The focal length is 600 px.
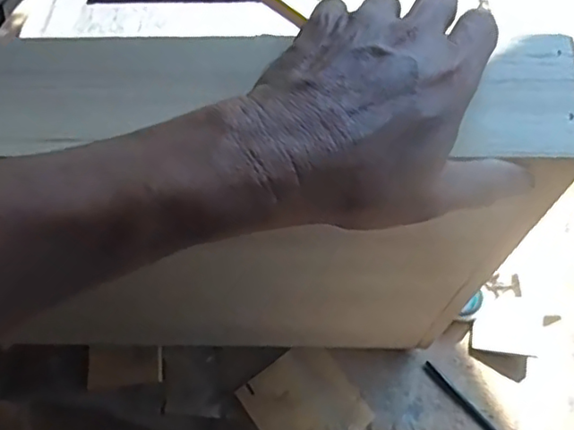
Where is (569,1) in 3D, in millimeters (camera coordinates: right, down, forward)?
(519, -392, 1085)

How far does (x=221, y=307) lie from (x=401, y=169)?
51.9 cm

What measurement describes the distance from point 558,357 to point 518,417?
96mm

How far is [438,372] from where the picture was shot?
2.415 feet

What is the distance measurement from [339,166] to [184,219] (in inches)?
2.47

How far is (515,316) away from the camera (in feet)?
2.49

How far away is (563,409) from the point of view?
710 millimetres

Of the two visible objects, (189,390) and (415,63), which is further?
(189,390)

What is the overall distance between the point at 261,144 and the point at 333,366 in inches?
21.67

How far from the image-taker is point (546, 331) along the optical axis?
0.75 m

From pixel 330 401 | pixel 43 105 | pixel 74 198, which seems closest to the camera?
pixel 74 198

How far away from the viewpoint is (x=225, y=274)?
2.325ft

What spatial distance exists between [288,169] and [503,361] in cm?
61.2

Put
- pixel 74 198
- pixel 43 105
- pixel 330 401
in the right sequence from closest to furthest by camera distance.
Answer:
pixel 74 198 → pixel 43 105 → pixel 330 401

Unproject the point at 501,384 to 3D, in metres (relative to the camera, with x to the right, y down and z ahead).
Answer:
(0.263, 0.208, 0.726)

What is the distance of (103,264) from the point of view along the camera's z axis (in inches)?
9.25

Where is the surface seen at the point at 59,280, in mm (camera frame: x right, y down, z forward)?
(-89, 26, 236)

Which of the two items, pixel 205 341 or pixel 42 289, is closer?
pixel 42 289

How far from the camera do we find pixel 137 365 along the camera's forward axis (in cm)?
74.9

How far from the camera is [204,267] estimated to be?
2.309ft

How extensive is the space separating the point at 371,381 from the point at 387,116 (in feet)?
1.83

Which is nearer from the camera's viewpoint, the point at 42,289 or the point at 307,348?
the point at 42,289

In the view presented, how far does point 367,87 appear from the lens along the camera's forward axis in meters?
0.23
